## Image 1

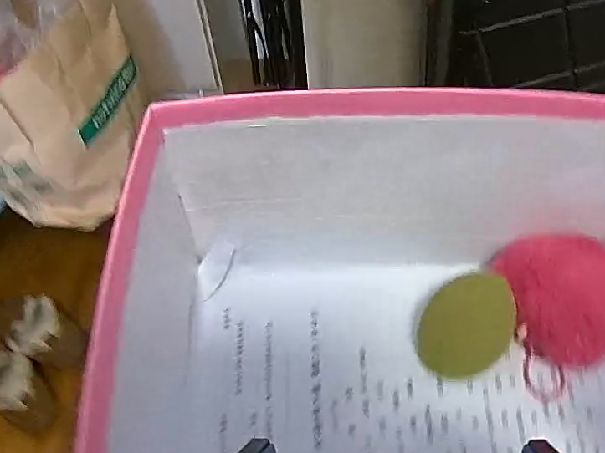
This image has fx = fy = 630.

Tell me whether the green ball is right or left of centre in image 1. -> right
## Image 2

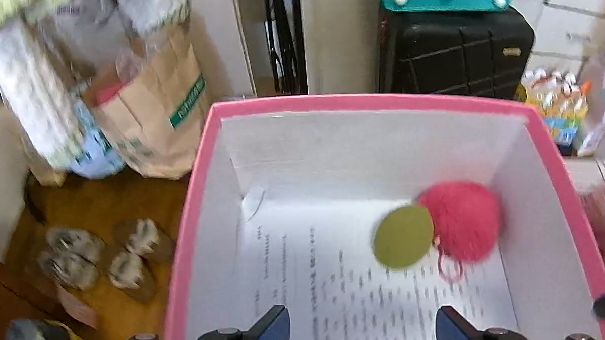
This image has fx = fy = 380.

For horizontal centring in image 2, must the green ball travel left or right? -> left
